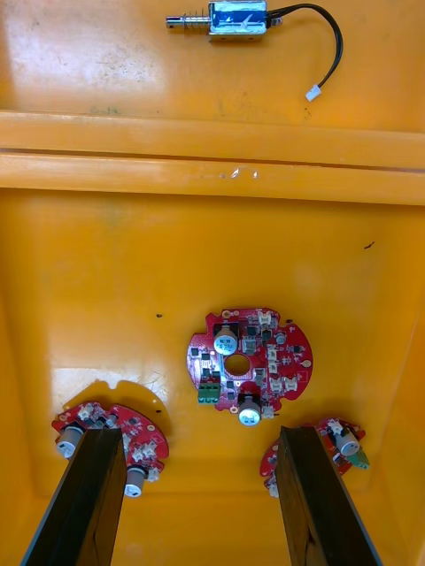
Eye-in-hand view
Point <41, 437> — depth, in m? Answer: 0.280 m
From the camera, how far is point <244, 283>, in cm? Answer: 24.3 cm
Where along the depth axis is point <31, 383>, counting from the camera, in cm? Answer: 26.2 cm
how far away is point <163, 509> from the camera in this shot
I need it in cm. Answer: 30.1 cm
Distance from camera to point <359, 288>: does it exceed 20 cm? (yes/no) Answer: yes
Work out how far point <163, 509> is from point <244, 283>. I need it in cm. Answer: 21.7 cm
